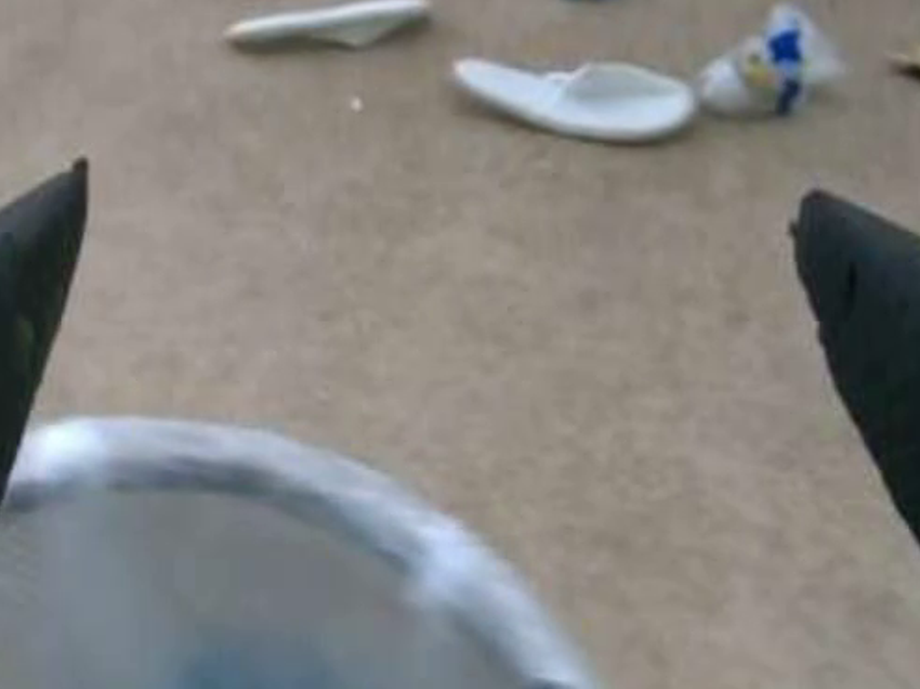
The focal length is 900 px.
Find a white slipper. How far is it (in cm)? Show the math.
Position in the image: (612, 103)
Opposite edges: (477, 99), (696, 105)
Size in the image = √((696 - 477)² + (105 - 99)²) = 219 px
Real size ≈ 23.0 cm
Depth = focal length · real size / size in the image = 900 · 23.0 / 219 = 94.5 cm
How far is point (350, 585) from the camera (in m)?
0.263
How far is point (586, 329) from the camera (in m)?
0.737
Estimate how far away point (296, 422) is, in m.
0.670
